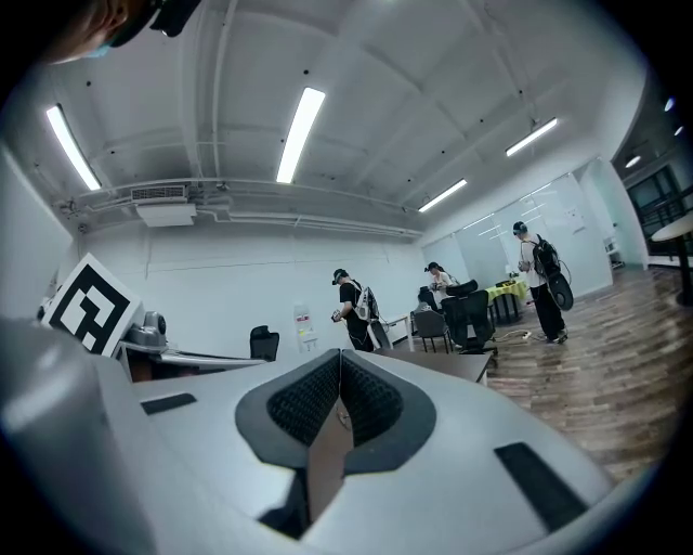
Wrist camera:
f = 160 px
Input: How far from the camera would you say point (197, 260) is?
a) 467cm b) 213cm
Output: b)
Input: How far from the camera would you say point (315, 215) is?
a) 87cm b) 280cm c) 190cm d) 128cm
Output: b)
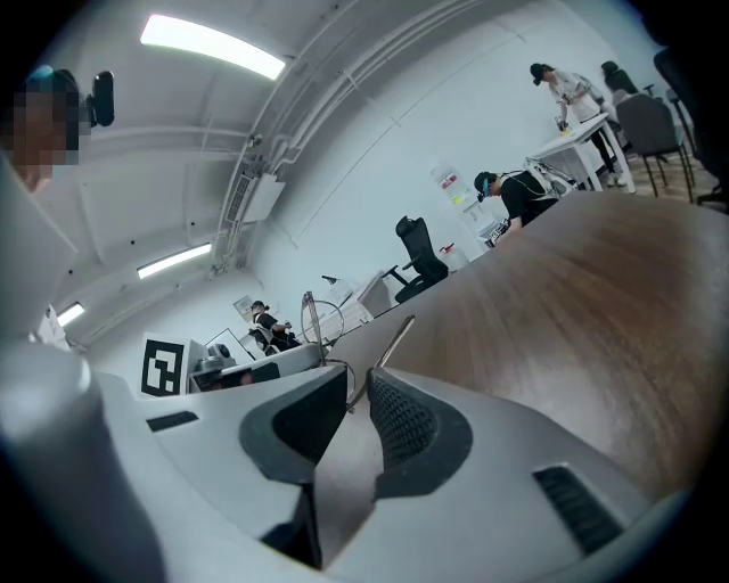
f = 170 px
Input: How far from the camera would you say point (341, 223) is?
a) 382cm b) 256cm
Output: b)
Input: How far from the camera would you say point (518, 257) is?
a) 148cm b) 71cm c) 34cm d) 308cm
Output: c)
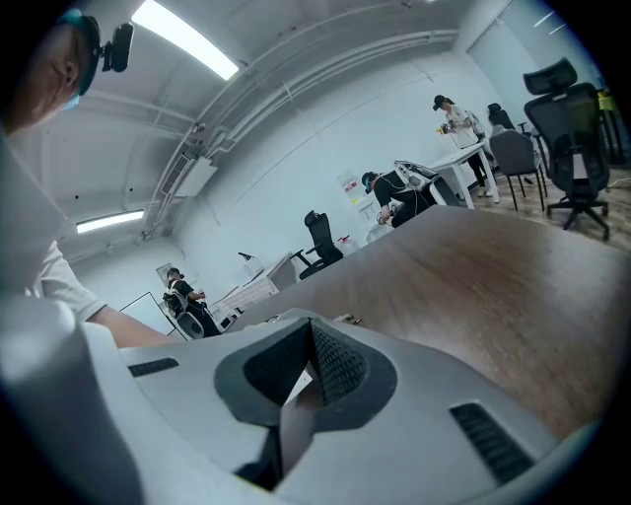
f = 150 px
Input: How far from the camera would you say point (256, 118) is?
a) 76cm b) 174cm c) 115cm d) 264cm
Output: b)
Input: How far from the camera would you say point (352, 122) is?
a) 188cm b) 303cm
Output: a)
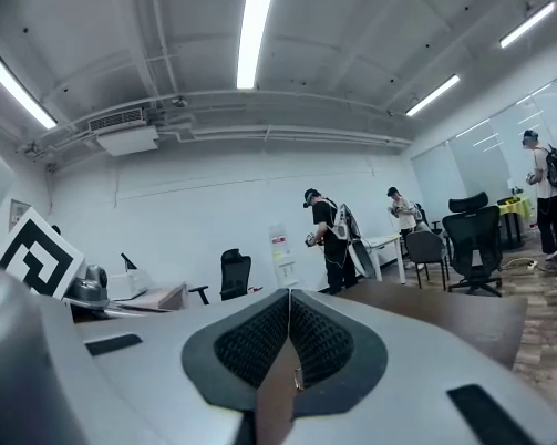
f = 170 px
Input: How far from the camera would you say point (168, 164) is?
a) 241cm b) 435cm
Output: a)
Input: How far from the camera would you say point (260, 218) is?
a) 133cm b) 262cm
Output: b)
